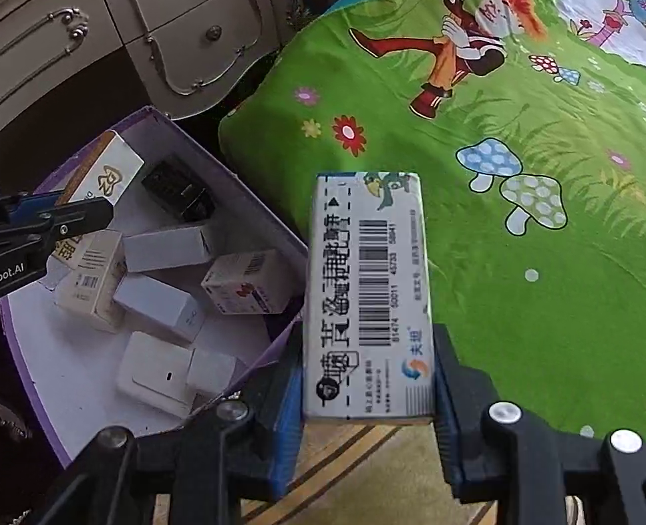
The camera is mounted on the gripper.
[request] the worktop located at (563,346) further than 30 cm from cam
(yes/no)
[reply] No
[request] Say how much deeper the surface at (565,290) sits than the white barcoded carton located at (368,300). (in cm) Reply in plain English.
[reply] 13.3 cm behind.
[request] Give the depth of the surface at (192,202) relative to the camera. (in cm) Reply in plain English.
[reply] The depth is 41.6 cm.
